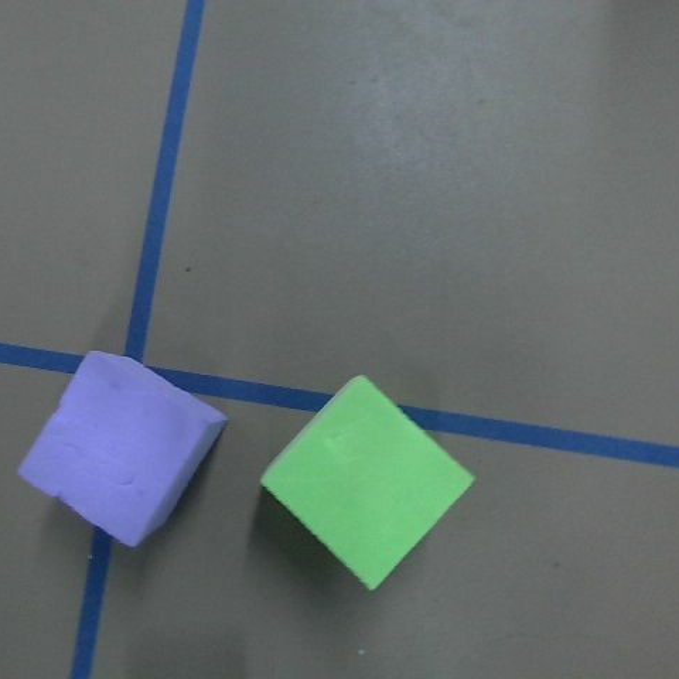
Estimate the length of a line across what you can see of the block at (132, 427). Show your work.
True size ≈ 5.9 cm
Edge pixels: (80, 514), (162, 378)
Size in the image = √((162 - 80)² + (514 - 378)²) = 159 px
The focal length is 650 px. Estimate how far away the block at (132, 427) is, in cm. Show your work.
Distance from the camera = focal length · true size / size in the image = 650 · 5.9 / 159 = 24.1 cm
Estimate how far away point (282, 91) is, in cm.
30.9
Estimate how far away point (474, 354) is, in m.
0.293
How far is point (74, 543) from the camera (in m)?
0.305
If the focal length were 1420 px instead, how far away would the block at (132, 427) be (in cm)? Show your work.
Distance from the camera = focal length · true size / size in the image = 1420 · 5.9 / 159 = 52.7 cm
